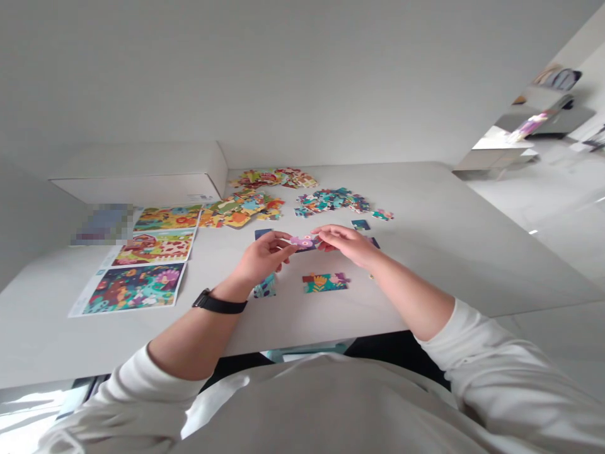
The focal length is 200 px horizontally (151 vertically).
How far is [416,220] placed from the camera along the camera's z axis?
0.553 meters

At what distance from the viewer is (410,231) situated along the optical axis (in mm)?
520

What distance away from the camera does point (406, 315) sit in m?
0.324

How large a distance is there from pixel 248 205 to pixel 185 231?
7.30 inches

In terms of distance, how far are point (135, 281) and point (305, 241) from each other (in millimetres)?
378

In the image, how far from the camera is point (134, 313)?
0.395m

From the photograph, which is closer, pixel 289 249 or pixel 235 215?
pixel 289 249

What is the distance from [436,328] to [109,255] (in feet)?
2.302

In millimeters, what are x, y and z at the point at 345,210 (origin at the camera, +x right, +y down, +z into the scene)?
(127, -63, 581)

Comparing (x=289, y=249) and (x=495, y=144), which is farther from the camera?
(x=495, y=144)

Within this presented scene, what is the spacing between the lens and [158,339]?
281 mm

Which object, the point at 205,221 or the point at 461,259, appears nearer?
the point at 461,259

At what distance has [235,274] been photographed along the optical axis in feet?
1.078

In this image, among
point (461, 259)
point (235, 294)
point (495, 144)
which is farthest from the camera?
point (495, 144)

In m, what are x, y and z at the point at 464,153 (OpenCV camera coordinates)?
(0.641, -0.383, 0.776)

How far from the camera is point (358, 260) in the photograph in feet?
1.209

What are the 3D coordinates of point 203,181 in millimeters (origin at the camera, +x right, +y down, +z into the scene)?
(-282, -172, 586)

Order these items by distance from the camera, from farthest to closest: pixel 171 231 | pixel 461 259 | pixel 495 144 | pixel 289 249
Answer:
pixel 495 144 > pixel 171 231 > pixel 461 259 > pixel 289 249

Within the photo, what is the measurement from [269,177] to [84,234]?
1.720 ft

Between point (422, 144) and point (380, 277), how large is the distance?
765mm

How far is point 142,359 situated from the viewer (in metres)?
0.259

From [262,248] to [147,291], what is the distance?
0.273 m

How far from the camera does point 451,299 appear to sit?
31.3 centimetres
